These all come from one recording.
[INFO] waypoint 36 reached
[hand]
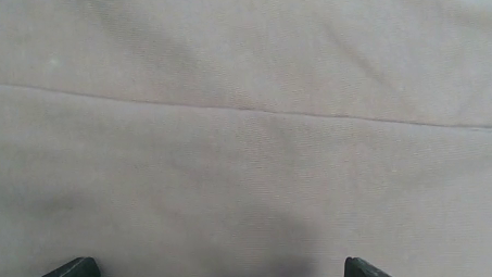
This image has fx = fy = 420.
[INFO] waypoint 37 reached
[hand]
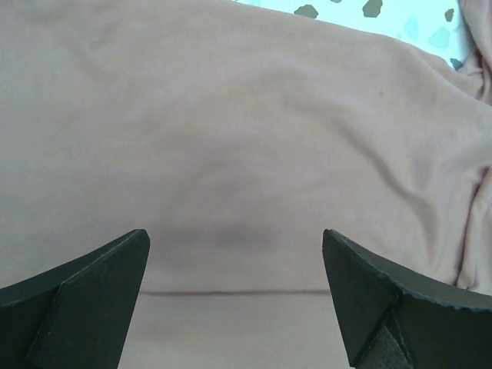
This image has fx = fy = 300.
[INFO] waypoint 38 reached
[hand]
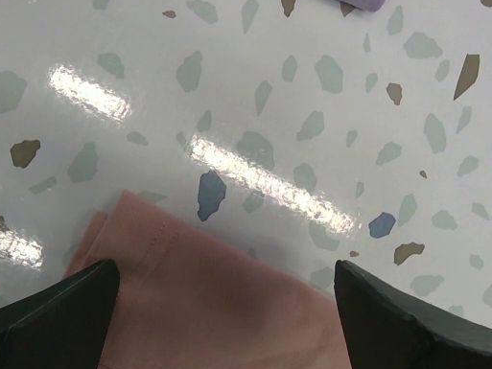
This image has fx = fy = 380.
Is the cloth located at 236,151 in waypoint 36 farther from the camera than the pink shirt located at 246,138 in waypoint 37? No
